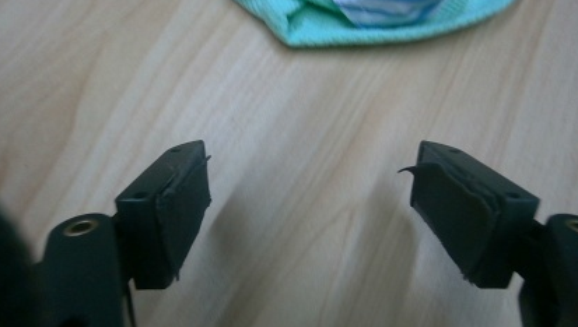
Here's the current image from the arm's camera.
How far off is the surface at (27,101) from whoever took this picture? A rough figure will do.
About 0.13 metres.
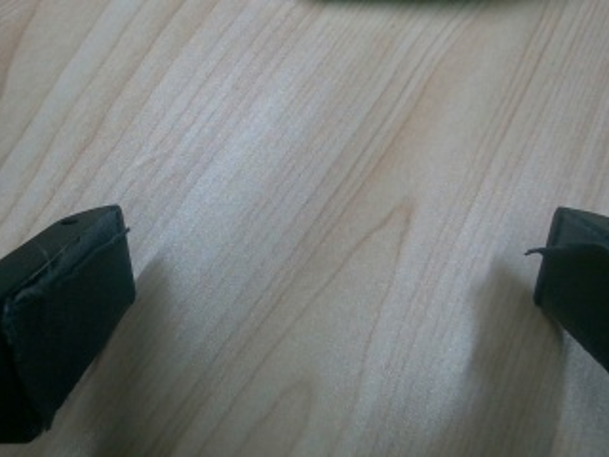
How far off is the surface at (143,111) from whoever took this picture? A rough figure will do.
About 0.12 metres.
